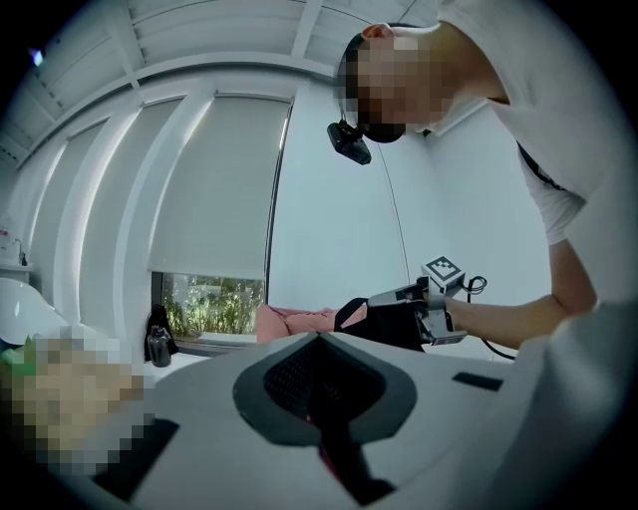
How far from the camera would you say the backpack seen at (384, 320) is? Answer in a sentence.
The scene depth at the backpack seen at (384, 320) is 0.284 metres.

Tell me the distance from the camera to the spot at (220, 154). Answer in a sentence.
By my estimate, the spot at (220, 154) is 0.828 metres from the camera.

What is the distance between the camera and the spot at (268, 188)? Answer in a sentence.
The picture puts the spot at (268, 188) at a depth of 0.895 metres.

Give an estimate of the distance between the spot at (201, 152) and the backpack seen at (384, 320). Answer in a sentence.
The vector from the spot at (201, 152) to the backpack seen at (384, 320) has a length of 1.398 metres.

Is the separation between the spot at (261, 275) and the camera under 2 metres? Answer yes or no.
yes

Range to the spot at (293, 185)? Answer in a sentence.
The scene depth at the spot at (293, 185) is 0.744 metres.

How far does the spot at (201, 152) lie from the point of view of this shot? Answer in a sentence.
The spot at (201, 152) appears at a camera distance of 0.788 metres.

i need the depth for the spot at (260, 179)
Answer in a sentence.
The camera is separated from the spot at (260, 179) by 0.888 metres.

